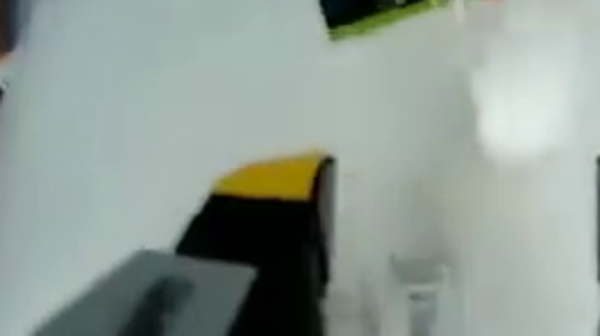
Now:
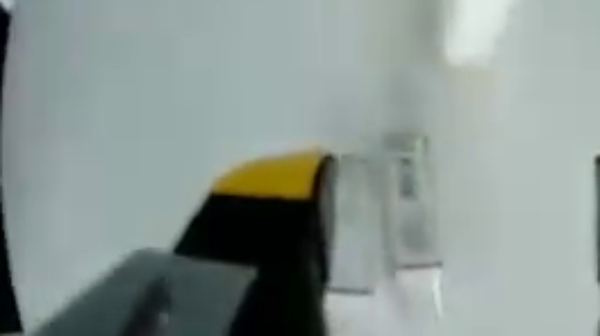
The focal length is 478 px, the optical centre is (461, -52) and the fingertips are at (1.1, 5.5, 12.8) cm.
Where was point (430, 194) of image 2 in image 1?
out of view
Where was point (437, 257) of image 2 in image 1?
out of view
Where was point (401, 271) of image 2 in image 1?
out of view
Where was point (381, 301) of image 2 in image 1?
out of view
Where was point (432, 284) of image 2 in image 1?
out of view
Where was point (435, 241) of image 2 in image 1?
out of view
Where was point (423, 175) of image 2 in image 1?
[446, 318]
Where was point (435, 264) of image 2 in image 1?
out of view
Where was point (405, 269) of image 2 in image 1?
out of view
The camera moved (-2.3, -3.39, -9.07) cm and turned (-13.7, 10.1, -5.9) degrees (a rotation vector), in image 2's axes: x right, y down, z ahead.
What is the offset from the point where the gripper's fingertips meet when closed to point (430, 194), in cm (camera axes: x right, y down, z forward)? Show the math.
Same point in image 1: out of view, so can't triangulate
Depth ~ 24.7 cm
Right of the camera ~ -1.8 cm
Down from the camera ~ 14.1 cm
Offset = (right, down, depth) - fingertips = (-1.8, 14.1, 24.7) - (1.1, 5.5, 12.8) = (-2.9, 8.6, 11.9) cm
Between the fingers? no
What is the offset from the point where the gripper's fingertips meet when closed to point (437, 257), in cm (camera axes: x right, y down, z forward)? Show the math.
Same point in image 1: out of view, so can't triangulate
Depth ~ 22.4 cm
Right of the camera ~ -1.3 cm
Down from the camera ~ 17.2 cm
Offset = (right, down, depth) - fingertips = (-1.3, 17.2, 22.4) - (1.1, 5.5, 12.8) = (-2.4, 11.7, 9.6) cm
Between the fingers? no
